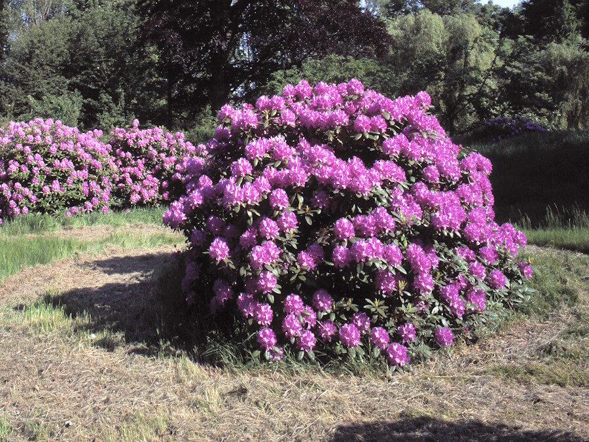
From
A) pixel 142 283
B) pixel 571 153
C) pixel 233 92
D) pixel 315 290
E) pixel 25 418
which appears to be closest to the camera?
pixel 25 418

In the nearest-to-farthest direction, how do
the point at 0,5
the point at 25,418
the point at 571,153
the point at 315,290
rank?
the point at 25,418 → the point at 315,290 → the point at 571,153 → the point at 0,5

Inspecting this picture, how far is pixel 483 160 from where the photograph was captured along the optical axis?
4570 mm

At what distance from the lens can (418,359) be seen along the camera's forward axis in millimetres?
3767

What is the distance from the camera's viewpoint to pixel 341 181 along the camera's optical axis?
3.53 meters

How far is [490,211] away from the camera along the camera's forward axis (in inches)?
175

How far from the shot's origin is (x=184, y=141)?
10338 millimetres

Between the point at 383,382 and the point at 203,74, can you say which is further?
the point at 203,74

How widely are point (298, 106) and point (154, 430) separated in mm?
2539

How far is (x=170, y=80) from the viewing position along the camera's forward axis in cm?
2045

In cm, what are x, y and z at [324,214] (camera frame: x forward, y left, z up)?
(384, -21, 5)

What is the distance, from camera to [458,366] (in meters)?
3.74

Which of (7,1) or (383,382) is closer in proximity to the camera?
(383,382)

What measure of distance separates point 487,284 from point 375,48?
13.0m

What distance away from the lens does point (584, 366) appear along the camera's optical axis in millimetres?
3641

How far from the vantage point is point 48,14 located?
3611 cm

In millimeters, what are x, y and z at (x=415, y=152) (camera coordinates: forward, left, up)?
(3909, -861, 488)

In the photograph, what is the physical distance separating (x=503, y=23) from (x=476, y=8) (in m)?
11.6

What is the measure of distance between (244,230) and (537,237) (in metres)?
4.21

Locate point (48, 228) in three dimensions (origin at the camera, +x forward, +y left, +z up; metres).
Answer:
(8.11, 3.72, -0.11)

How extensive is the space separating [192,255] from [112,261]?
2524 millimetres

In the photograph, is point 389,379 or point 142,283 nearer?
point 389,379

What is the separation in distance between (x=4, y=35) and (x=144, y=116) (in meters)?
15.6
